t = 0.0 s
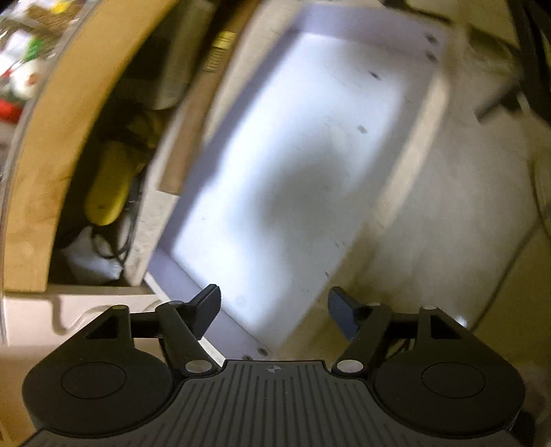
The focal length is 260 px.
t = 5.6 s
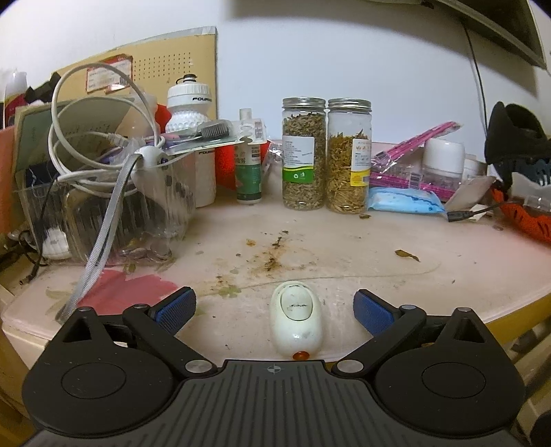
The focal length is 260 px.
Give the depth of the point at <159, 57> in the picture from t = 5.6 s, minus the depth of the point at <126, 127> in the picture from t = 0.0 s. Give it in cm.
11.7 cm

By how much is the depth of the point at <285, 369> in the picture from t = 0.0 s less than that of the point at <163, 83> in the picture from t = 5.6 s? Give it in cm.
31.1 cm

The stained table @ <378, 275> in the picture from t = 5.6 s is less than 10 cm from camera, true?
no

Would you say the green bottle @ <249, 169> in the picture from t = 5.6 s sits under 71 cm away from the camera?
yes

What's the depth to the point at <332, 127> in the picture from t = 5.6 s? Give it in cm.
29.7 cm

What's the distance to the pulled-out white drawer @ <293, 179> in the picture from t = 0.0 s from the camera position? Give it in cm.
29.2 cm

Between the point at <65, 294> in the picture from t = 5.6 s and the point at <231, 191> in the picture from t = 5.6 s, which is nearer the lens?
the point at <65, 294> in the picture from t = 5.6 s

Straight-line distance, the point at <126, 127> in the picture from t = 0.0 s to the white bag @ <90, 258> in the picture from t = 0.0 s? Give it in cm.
15.4 cm

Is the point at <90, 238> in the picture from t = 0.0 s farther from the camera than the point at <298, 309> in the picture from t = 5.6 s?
yes

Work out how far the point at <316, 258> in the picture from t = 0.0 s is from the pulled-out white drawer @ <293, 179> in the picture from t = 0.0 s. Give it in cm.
9.4 cm

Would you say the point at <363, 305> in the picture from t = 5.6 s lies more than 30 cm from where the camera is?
no

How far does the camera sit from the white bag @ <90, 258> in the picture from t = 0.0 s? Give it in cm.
23.4 cm

